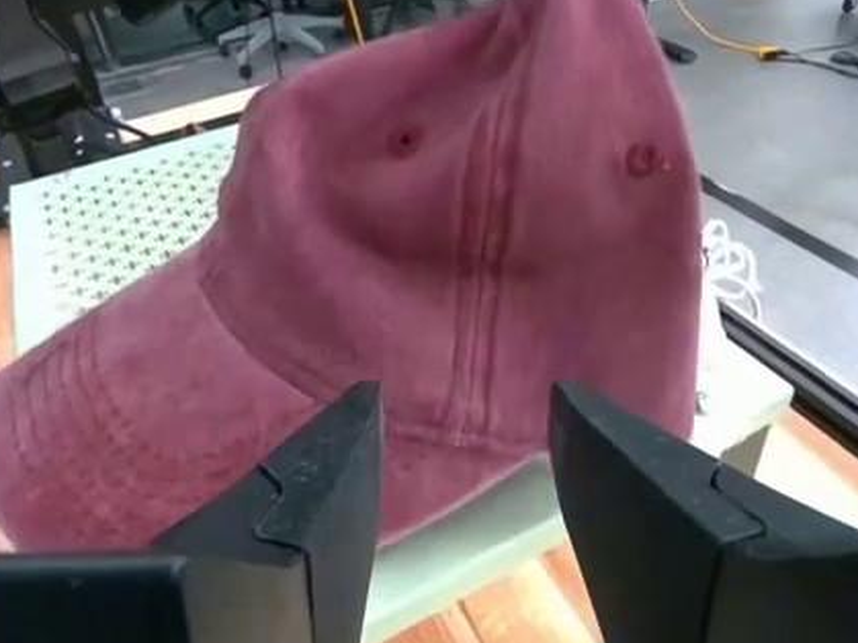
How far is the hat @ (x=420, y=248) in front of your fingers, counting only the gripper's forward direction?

The hat @ (x=420, y=248) is 6.9 cm ahead.

